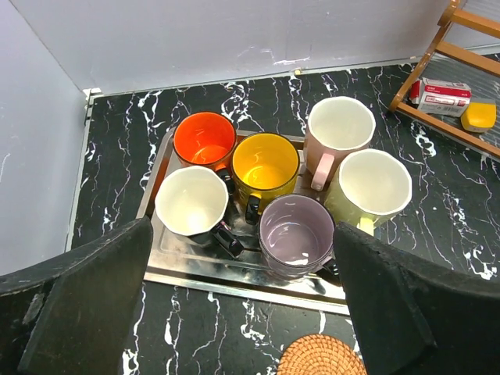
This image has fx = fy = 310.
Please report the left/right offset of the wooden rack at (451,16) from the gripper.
26.4 centimetres right.
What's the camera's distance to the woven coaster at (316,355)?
Around 36.6 centimetres.
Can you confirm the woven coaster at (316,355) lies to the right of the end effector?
Yes.
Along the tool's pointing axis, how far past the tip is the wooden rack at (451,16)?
Around 33.8 centimetres.
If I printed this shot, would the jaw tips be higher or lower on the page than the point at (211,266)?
Higher.
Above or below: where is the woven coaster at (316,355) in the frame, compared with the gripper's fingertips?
Below.
